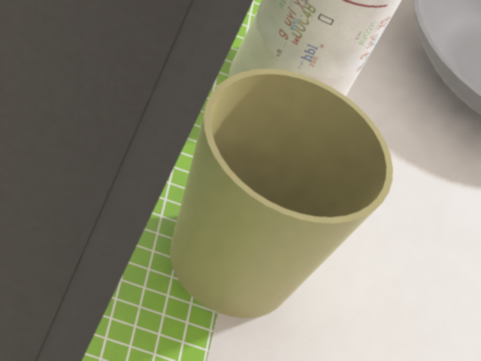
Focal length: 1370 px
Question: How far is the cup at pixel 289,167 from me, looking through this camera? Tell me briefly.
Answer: 61.9 cm, roughly.

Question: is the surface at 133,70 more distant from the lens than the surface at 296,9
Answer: nope

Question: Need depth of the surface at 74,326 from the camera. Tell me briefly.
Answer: That's 36.6 cm.

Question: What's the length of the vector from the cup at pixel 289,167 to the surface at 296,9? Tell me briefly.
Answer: roughly 8.0 cm

